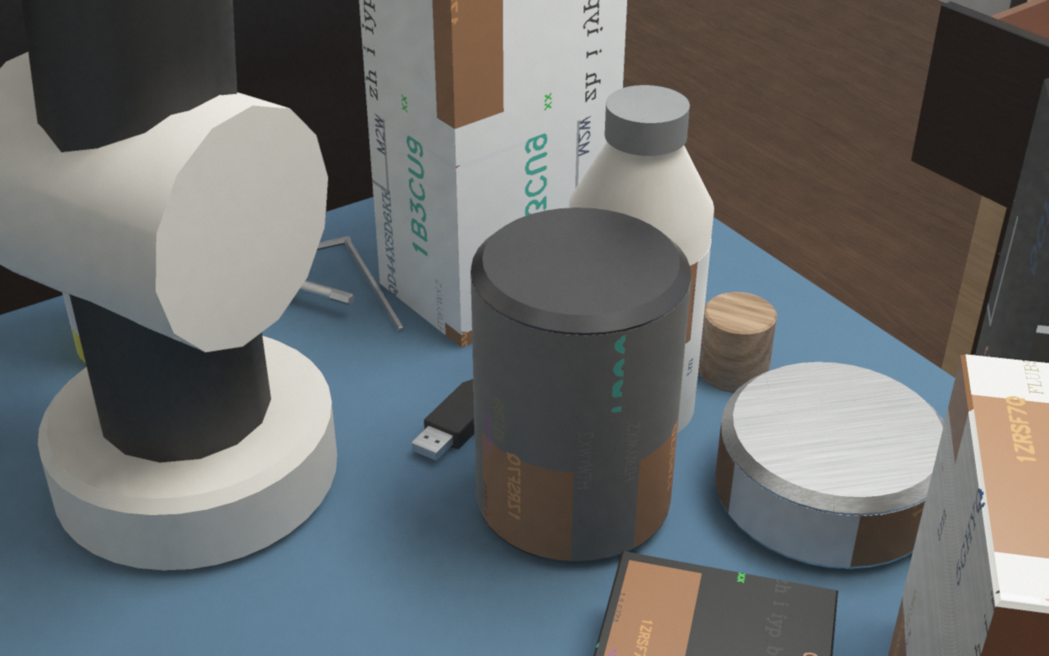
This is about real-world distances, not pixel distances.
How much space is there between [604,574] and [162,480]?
0.160 m

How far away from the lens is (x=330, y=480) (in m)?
0.511

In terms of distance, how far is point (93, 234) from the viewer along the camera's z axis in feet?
1.336

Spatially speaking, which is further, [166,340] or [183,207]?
[166,340]

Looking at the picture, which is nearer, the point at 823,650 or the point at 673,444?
the point at 823,650

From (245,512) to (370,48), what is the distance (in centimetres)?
20.3

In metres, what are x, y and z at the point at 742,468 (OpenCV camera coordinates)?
(0.078, 0.050, 0.481)

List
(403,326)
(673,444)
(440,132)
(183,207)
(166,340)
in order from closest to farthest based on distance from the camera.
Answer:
(183,207) → (166,340) → (673,444) → (440,132) → (403,326)

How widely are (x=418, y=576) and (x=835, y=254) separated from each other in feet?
6.043

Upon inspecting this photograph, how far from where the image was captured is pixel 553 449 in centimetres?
45.0

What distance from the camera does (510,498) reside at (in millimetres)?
473

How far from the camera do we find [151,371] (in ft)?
1.486

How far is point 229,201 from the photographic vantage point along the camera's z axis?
41.7cm

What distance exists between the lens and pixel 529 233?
460 millimetres

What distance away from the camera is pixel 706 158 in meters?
2.489

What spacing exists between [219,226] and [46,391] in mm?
192

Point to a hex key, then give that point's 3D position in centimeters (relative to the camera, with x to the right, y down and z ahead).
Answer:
(367, 276), at (-7.4, -2.4, 63.1)

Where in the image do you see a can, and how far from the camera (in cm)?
[828,463], 47.7 cm

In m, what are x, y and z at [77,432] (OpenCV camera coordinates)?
(-0.164, 0.038, 0.490)
